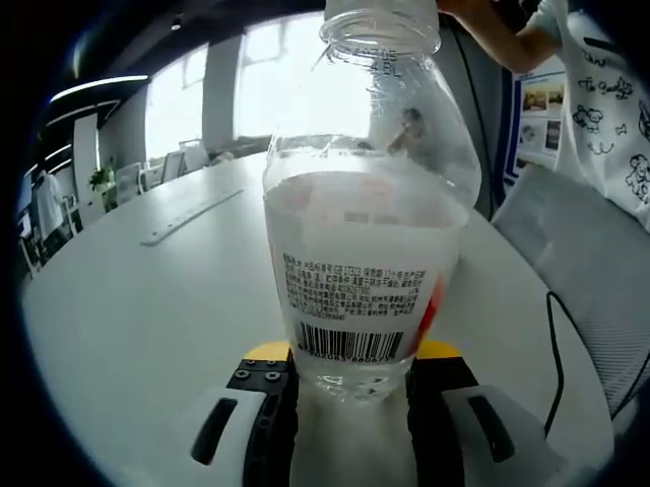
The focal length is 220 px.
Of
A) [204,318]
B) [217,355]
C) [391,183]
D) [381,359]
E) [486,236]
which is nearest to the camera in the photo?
[391,183]

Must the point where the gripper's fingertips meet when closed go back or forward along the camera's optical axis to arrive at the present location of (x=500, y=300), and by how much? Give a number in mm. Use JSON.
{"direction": "forward", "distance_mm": 52}

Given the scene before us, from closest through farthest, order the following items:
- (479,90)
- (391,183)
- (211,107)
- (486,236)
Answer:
(391,183)
(486,236)
(479,90)
(211,107)

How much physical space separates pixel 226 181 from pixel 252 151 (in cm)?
190.9

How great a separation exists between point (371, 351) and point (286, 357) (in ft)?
0.143

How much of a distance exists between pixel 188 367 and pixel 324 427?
0.329 feet

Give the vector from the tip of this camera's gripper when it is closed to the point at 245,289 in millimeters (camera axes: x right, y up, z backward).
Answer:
(-90, 14, -56)

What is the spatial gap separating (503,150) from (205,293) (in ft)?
7.813

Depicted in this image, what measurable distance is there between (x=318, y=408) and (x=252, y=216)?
0.308m

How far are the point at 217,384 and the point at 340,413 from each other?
0.079 m

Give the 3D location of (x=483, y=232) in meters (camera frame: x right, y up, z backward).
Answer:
(0.246, 0.030, -0.324)

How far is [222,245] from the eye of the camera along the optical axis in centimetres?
24.8

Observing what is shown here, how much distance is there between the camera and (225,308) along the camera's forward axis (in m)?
0.157

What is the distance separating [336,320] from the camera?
0.191ft

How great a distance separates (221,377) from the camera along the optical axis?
0.339ft

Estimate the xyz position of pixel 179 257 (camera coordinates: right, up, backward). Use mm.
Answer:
(-213, -9, -215)

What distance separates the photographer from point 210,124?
2.113 metres

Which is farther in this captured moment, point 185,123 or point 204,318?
point 185,123

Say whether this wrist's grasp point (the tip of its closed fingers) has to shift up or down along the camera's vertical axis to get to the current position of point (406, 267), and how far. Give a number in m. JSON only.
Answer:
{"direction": "up", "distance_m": 0.046}

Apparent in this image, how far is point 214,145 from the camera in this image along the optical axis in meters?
2.260

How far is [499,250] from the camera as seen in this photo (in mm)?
272

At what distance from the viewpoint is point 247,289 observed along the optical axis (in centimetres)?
18.1

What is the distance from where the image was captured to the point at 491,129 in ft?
4.958

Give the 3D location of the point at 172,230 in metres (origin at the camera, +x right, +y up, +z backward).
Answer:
(-0.296, 0.033, -0.278)

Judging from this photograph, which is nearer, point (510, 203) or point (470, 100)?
point (510, 203)

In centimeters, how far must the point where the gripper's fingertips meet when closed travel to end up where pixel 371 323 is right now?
7.3

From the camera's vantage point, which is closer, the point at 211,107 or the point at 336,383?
the point at 336,383
